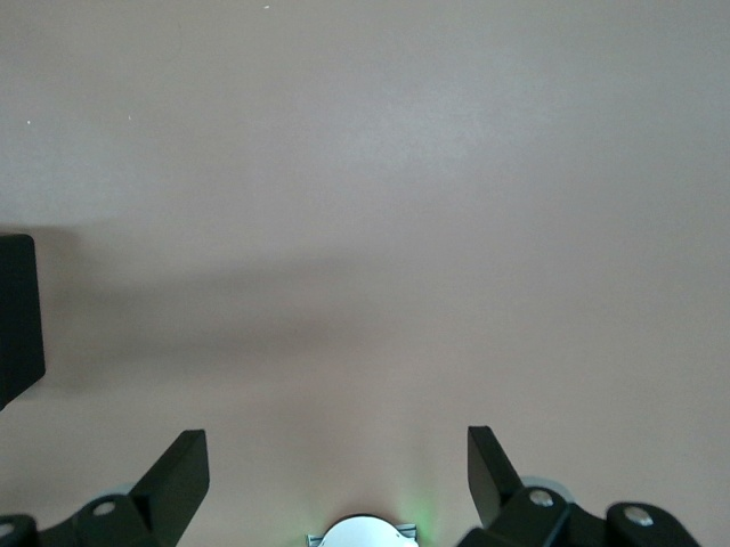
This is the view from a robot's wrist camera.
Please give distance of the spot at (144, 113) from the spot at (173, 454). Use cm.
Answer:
About 60.3 cm, straight-line.
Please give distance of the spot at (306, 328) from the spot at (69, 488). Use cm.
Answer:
About 48.4 cm, straight-line.
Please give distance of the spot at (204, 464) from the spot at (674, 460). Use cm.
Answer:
About 83.4 cm, straight-line.
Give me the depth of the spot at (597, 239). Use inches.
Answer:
Somewhere near 25.4 in.
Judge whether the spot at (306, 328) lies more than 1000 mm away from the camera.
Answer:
No
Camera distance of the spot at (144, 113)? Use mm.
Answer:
Its depth is about 605 mm.
